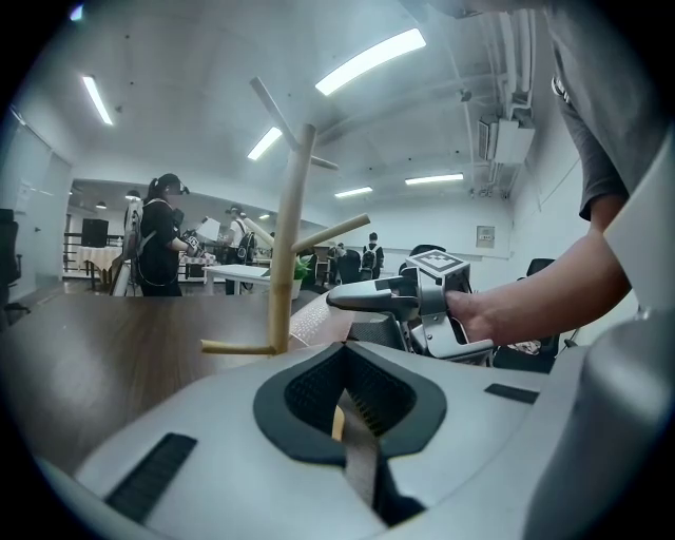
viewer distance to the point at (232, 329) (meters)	0.37
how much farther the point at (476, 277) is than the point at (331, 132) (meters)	0.73
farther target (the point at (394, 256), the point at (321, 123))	point at (394, 256)
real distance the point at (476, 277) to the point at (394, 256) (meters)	2.35
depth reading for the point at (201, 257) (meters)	2.36
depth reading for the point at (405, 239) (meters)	4.53
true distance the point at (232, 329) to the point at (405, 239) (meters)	4.83
